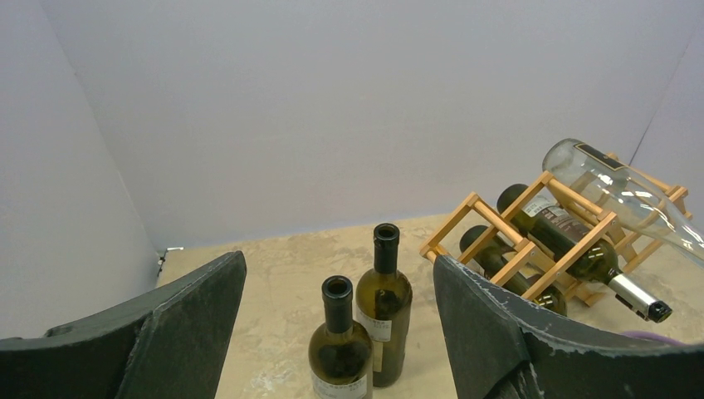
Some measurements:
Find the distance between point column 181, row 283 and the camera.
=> 104 mm
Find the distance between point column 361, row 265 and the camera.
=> 756 mm
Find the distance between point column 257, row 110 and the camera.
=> 675 mm
